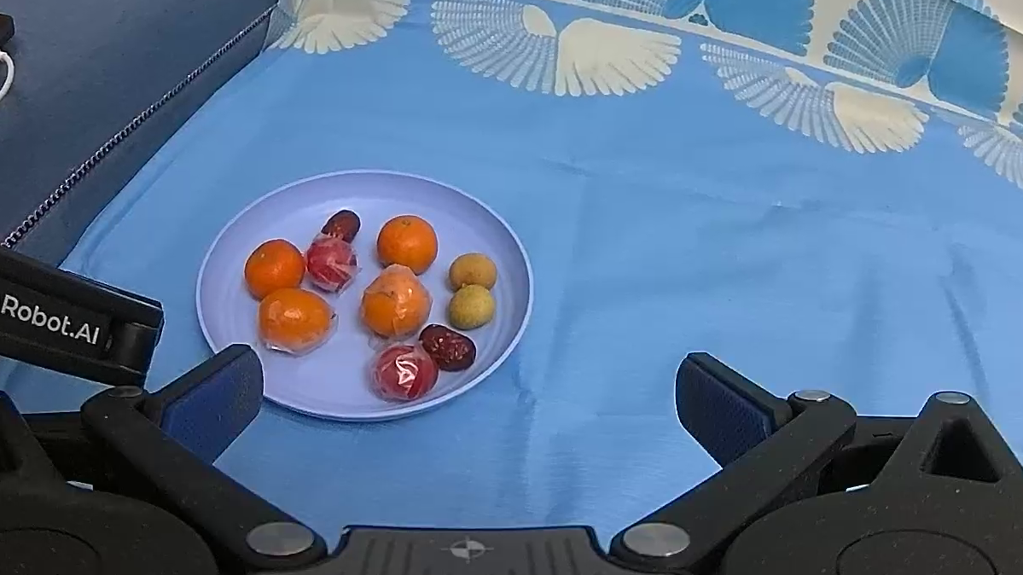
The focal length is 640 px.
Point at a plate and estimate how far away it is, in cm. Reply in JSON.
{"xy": [326, 380], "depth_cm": 33.6}
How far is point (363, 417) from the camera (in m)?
0.307
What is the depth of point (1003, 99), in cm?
60.1
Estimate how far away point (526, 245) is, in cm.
44.0
